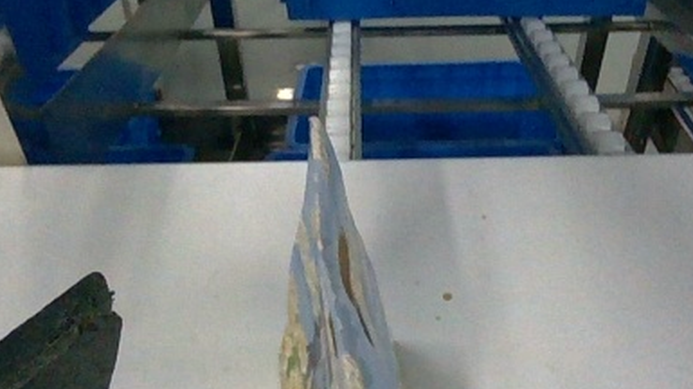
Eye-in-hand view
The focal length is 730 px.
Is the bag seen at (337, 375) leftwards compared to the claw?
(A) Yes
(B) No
(A) Yes
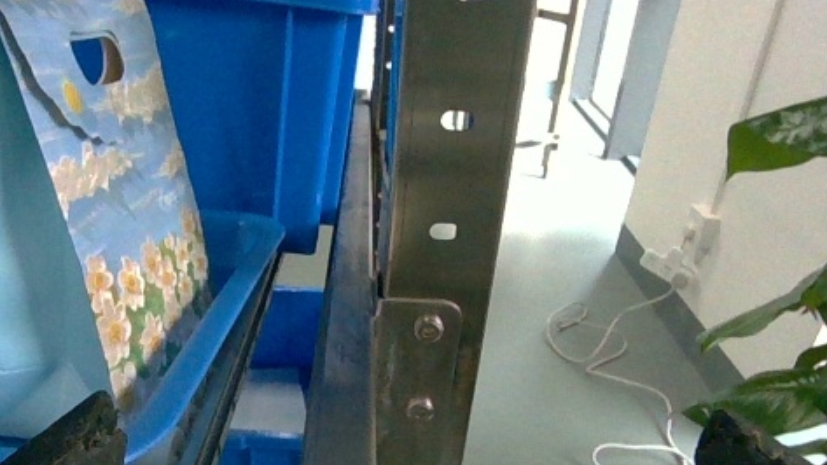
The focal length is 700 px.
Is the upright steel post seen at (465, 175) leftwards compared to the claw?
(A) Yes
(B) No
(B) No
